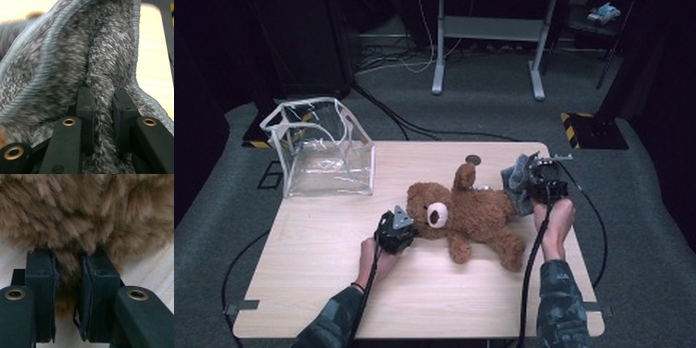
Of pixel (76,287) and pixel (156,251), the more remote from the camera is pixel (156,251).
The distance from the camera to pixel (42,269) is 7.5 cm.
Taking depth into account, pixel (42,269) and pixel (76,287) are 1.9 cm apart.
From pixel (115,223) to pixel (159,238) it is 2.3 cm.
In this image, the depth of pixel (101,237) is roughly 8.4 cm.
By my estimate, pixel (159,238) is 9.7 cm from the camera.
